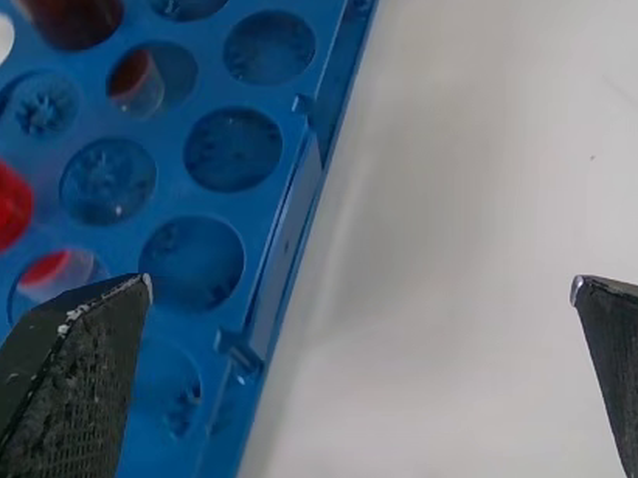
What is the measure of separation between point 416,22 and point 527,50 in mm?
41

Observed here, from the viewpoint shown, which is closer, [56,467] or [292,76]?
[56,467]

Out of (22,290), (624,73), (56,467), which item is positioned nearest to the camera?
(56,467)

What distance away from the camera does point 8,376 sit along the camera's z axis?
2.49 inches

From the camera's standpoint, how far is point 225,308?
0.148 meters

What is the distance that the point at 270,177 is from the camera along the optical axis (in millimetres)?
161

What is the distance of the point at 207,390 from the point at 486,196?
0.368 ft

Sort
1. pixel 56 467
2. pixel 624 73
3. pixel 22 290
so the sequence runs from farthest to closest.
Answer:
pixel 624 73, pixel 22 290, pixel 56 467

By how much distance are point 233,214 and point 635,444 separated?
0.104 meters

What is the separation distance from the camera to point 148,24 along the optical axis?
182 millimetres

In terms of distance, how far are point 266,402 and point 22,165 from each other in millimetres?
98

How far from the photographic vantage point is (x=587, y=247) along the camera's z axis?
7.54 inches

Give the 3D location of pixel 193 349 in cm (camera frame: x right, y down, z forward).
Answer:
(-3.0, 2.6, 14.4)

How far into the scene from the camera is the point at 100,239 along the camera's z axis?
0.157 metres

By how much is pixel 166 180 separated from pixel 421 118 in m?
0.096

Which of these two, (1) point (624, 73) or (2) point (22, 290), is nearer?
(2) point (22, 290)

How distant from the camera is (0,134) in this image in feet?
0.569

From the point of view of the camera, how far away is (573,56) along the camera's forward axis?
0.218 metres

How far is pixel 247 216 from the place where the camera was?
157 millimetres

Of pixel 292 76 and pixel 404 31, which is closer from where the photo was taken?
pixel 292 76

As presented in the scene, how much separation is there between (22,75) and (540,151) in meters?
0.165

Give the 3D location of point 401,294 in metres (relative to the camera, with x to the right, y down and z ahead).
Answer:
(0.026, 0.017, 0.192)

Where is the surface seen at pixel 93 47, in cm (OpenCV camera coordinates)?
(-6.7, -5.7, 17.9)
